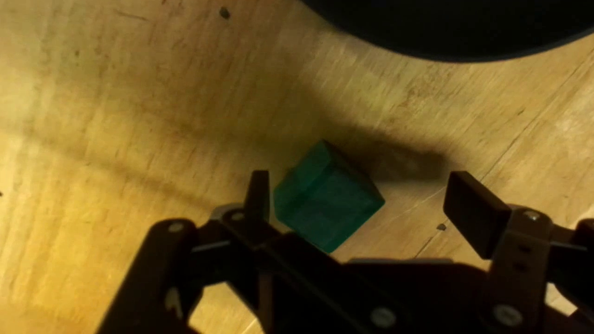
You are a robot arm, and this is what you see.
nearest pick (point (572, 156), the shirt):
Can't see any shirt
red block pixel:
Not visible
estimated depth of the green cube:
147 mm
point (474, 102) depth from viewpoint:
165 mm
